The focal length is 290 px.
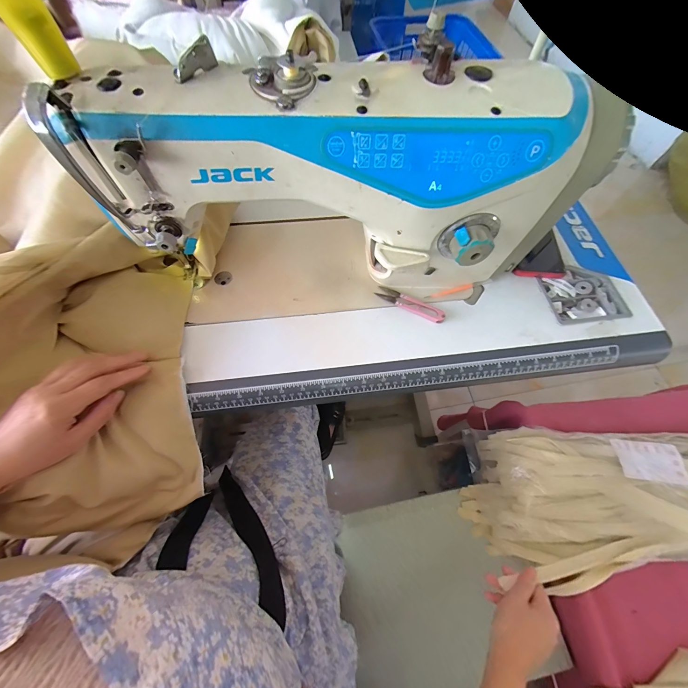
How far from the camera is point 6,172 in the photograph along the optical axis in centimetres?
41.3

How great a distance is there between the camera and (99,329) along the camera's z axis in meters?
0.356

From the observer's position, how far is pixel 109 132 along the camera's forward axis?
0.746 feet

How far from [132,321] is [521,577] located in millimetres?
605

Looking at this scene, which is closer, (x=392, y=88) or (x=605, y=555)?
(x=392, y=88)

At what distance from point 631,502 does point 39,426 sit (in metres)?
0.777

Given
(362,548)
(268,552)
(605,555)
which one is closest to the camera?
(268,552)

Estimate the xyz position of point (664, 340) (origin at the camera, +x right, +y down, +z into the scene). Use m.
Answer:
(0.443, -0.004, 0.406)

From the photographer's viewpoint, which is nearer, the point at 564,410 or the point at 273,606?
the point at 273,606

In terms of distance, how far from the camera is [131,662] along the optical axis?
160mm

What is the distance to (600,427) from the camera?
0.528m

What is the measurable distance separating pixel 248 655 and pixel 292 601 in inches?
7.12

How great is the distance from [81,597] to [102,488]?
174 mm

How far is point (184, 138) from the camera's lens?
239mm

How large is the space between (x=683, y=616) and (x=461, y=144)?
2.389ft

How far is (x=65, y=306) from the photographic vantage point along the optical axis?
1.209 feet

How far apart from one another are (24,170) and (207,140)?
375 mm

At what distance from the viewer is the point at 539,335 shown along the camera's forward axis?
0.399 metres

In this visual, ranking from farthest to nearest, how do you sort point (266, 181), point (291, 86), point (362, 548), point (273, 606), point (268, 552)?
point (362, 548) → point (268, 552) → point (273, 606) → point (266, 181) → point (291, 86)

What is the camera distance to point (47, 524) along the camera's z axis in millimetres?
311

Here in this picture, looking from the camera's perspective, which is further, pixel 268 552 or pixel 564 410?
pixel 564 410

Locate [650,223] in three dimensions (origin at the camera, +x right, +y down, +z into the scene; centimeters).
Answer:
(176.7, -68.9, 169.4)

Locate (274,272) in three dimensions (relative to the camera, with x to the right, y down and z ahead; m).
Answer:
(-0.103, -0.105, 0.435)
